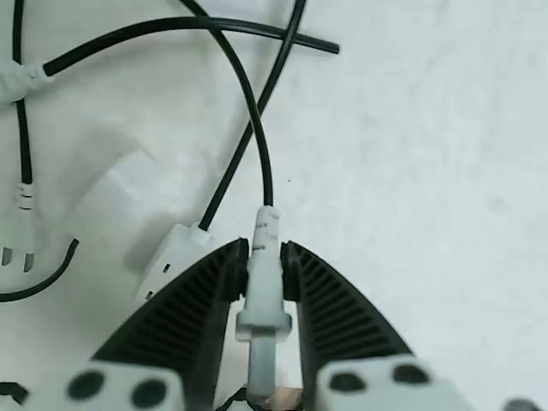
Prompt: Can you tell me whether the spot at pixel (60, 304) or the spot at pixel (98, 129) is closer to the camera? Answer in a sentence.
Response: Between the spot at pixel (98, 129) and the spot at pixel (60, 304), the nearer to the camera turns out to be the spot at pixel (98, 129).

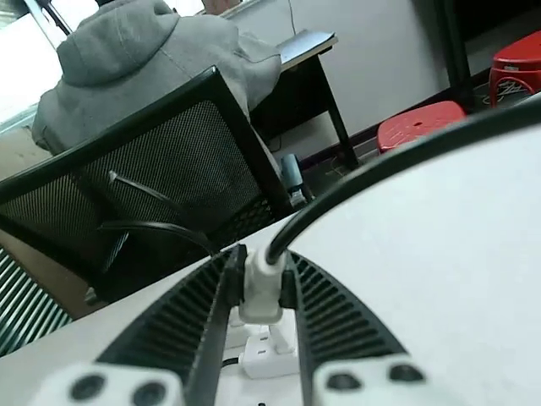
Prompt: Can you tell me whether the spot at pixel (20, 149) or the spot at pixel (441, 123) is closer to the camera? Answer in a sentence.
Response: Between the spot at pixel (441, 123) and the spot at pixel (20, 149), the nearer to the camera turns out to be the spot at pixel (441, 123).

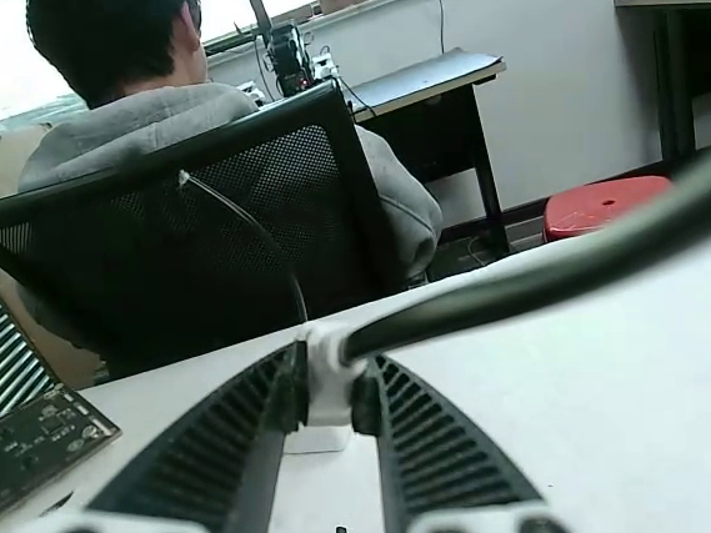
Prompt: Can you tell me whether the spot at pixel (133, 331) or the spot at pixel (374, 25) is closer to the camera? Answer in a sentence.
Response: Between the spot at pixel (374, 25) and the spot at pixel (133, 331), the nearer to the camera turns out to be the spot at pixel (133, 331).

